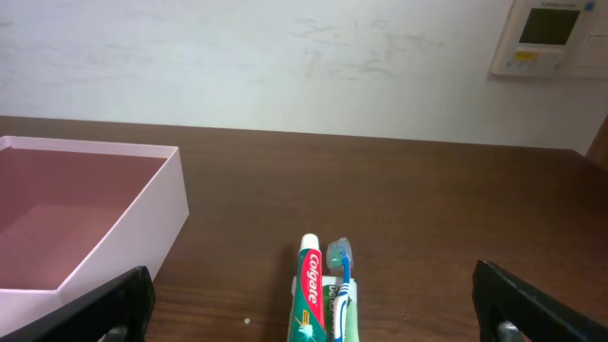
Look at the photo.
From the wrist camera's point of view, how high or low is the toothpaste tube located at (307,318) relative to the gripper's aim? Down 4.5 inches.
Tool tip moves 8 inches along its heading. Still short of the toothpaste tube located at (307,318) afterwards? True or false? False.
